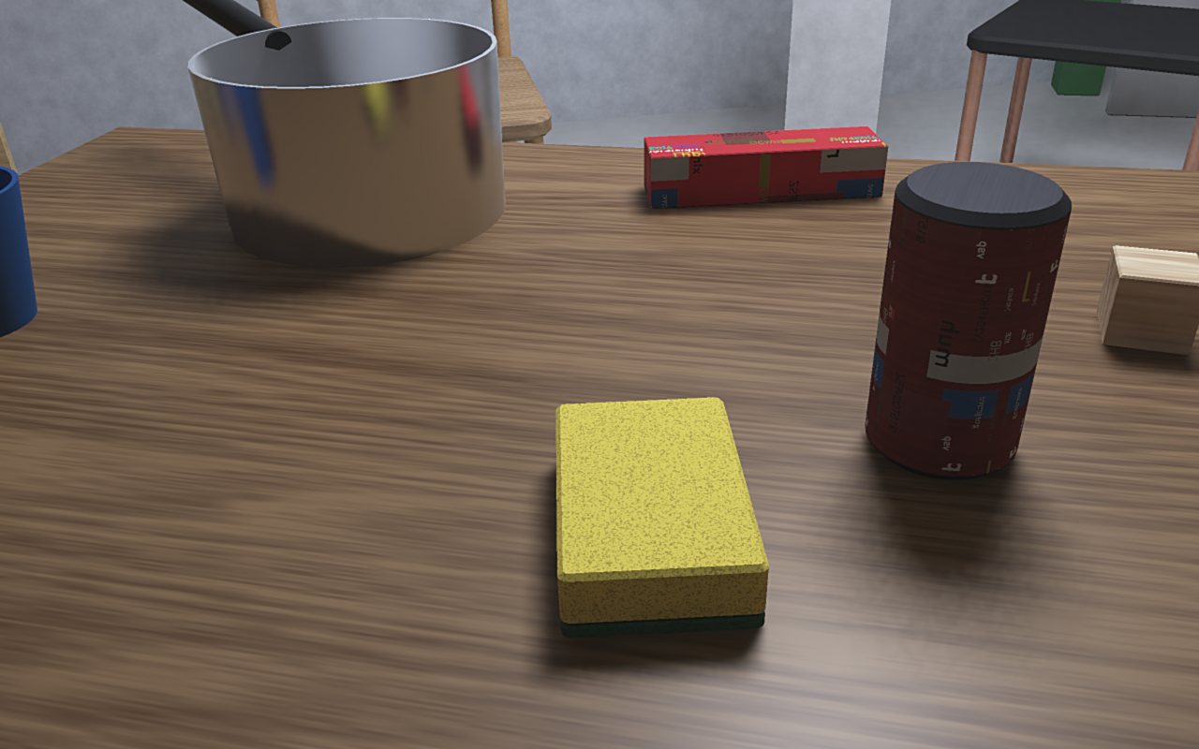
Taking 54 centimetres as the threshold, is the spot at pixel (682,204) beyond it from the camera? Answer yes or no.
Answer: Yes.
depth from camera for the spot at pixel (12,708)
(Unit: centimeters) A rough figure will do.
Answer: 34 centimetres.
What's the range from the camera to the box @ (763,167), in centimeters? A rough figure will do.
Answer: 70 centimetres.
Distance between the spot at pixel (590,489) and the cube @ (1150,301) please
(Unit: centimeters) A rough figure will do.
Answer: 32 centimetres.
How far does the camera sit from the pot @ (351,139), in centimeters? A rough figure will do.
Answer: 60 centimetres.
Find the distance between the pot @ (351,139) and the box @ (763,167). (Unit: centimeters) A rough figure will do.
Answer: 28 centimetres.
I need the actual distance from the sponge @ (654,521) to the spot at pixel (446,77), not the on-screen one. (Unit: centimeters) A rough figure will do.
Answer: 36 centimetres.
